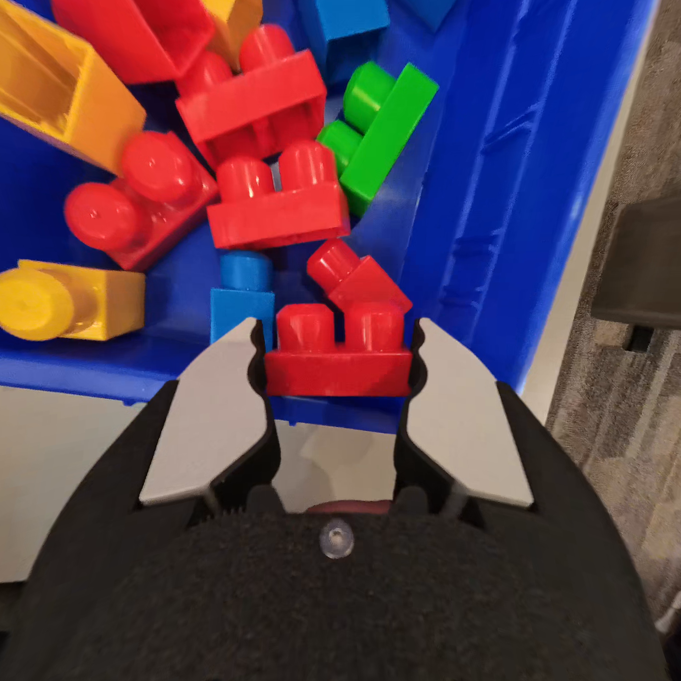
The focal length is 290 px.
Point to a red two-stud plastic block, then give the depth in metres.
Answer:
(337, 368), 0.102 metres

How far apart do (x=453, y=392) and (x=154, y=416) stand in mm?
84

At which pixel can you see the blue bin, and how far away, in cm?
(516, 147), 11.7 cm

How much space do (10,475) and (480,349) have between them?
0.27 metres

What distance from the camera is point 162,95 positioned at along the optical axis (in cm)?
14.6

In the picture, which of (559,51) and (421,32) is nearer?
(559,51)

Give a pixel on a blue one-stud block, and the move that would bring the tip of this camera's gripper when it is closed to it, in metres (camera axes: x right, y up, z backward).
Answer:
[243,294], offset (-0.048, 0.013, 0.001)

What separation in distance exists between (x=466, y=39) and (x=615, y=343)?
1421 mm

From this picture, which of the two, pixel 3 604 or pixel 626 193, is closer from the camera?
pixel 3 604

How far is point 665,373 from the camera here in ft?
3.99

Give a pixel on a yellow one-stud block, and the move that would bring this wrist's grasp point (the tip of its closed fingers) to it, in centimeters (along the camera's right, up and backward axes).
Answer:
[73, 298], offset (-10.4, 0.7, 3.1)

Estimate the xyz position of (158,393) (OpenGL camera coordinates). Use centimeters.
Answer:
(-5.3, -1.5, -8.4)

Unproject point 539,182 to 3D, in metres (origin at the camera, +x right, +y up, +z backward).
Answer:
(0.073, 0.058, -0.105)

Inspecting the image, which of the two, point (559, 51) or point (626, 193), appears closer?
point (559, 51)

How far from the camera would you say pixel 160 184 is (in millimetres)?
123

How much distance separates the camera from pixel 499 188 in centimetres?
12.1

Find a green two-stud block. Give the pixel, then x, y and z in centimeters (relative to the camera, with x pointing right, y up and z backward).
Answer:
(383, 132), at (2.1, 10.1, -13.9)

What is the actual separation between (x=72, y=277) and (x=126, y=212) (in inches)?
1.38

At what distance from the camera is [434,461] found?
66mm

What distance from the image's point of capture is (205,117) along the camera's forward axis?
124mm

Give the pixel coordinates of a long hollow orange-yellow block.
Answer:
[66,95]

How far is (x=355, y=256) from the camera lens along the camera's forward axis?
0.16 m

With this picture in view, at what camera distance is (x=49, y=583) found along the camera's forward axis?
47 mm
